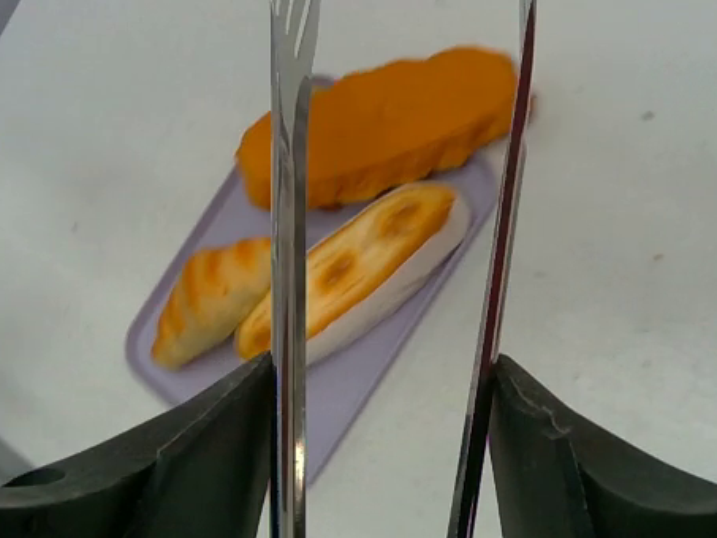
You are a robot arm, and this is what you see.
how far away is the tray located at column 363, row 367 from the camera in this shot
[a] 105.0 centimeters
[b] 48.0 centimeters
b
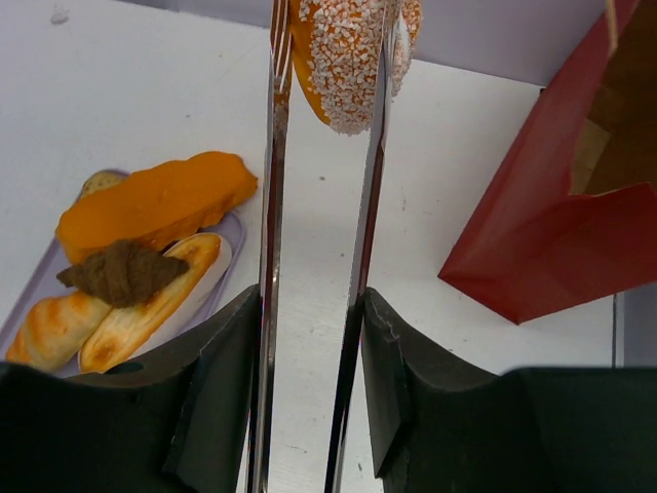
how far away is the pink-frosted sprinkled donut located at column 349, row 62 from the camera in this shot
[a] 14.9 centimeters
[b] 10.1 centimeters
a
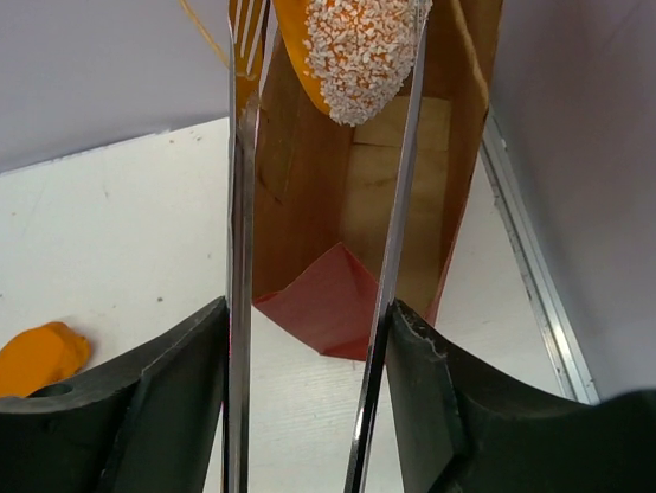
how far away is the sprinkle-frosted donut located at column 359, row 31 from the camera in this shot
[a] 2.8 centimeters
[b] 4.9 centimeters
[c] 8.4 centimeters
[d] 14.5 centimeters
d
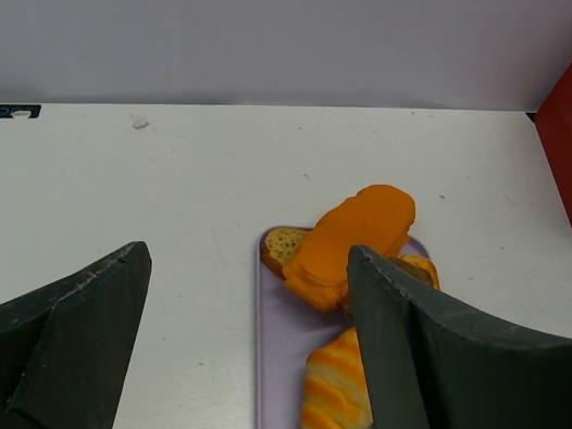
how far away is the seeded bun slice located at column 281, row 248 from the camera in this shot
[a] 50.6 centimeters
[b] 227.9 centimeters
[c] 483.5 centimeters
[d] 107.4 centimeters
a
